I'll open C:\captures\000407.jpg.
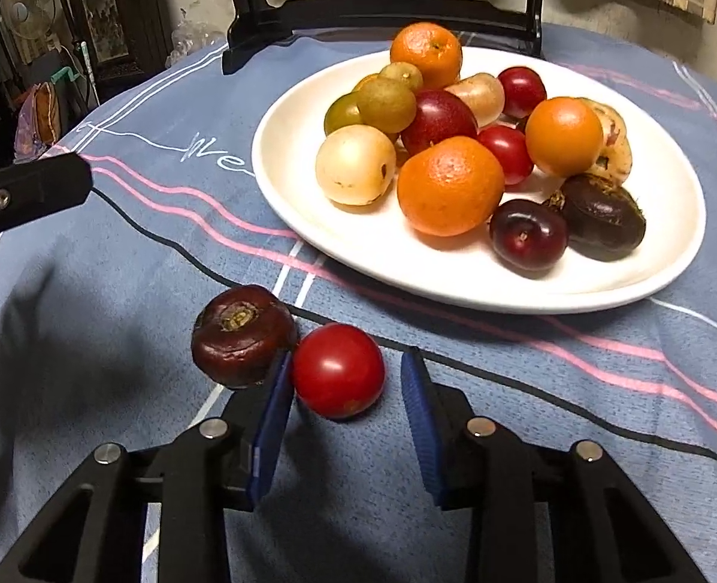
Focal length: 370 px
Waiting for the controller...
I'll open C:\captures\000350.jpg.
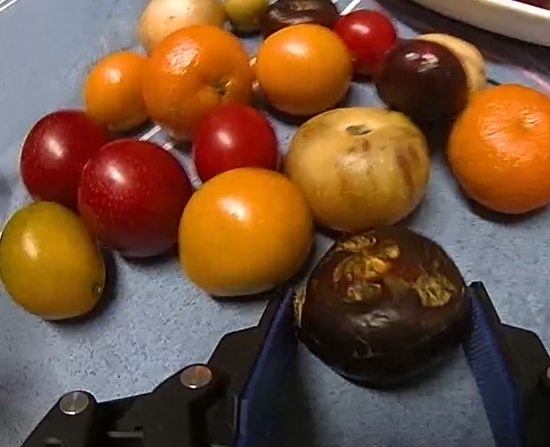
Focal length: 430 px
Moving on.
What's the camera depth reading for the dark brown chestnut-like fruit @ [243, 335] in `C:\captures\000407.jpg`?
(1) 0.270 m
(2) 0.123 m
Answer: (2)
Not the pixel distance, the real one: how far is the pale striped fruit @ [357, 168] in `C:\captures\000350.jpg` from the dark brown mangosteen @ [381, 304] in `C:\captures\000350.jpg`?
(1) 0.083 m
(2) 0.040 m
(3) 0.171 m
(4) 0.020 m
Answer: (2)
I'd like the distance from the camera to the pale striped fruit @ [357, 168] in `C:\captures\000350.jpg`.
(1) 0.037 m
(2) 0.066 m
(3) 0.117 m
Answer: (3)
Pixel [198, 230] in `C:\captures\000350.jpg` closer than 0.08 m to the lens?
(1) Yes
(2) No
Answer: (2)
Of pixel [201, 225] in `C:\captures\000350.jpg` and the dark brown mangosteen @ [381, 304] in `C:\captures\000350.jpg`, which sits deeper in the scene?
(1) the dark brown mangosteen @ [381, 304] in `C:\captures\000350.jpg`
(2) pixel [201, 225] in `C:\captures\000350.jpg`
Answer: (2)
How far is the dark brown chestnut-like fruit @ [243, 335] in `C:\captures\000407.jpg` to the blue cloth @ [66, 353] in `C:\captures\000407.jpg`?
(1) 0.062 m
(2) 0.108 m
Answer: (2)
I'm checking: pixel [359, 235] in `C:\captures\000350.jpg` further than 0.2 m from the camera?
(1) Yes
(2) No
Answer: (2)
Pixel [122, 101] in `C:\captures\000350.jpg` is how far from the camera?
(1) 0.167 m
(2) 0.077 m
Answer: (1)
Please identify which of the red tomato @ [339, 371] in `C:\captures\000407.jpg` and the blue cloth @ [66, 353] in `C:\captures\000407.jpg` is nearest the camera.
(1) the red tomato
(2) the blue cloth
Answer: (1)
